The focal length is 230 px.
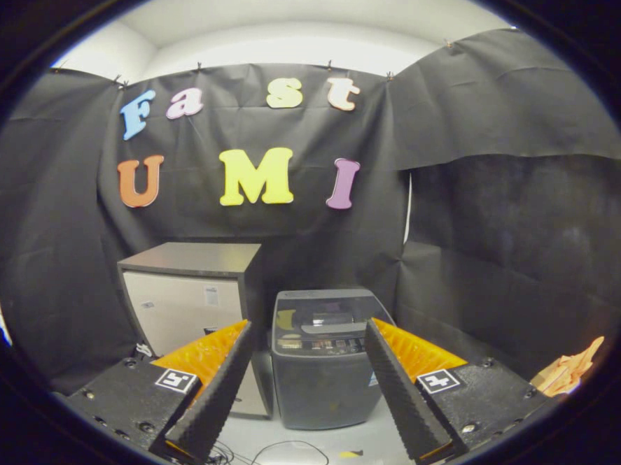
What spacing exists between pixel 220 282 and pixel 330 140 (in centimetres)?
94.4

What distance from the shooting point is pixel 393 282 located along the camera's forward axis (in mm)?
1162

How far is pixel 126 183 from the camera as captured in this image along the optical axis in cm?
89.5

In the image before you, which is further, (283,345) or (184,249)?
(184,249)

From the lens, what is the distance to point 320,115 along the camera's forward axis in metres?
1.02

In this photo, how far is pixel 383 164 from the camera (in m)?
1.10

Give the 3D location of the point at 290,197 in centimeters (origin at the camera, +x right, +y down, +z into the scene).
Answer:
(-9.5, -19.4, 107.7)

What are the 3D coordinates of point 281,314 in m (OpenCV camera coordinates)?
(-0.097, 0.315, 0.709)

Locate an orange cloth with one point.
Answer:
[568,372]

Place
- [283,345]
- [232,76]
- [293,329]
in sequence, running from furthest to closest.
[232,76]
[293,329]
[283,345]

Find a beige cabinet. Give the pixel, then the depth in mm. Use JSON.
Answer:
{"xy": [187, 296], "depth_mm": 477}

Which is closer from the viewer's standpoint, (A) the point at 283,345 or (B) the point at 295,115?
(A) the point at 283,345

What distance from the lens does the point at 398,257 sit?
1.14 meters

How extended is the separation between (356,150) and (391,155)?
7.62 inches

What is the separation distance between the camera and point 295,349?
0.53m

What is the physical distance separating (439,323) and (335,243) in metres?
0.72

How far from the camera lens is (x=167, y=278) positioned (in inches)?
18.17

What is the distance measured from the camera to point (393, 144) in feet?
3.48

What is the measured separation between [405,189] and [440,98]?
0.59 metres
